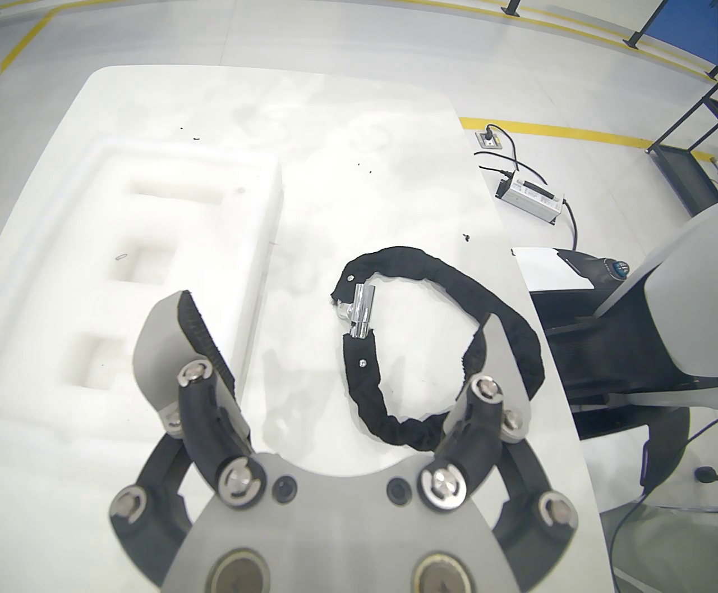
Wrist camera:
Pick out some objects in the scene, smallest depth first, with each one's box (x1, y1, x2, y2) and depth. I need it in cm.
1. white foam tray: [0, 137, 282, 443]; 24.8 cm
2. silver power adapter: [495, 171, 564, 224]; 112.4 cm
3. floor power socket: [476, 130, 502, 150]; 135.9 cm

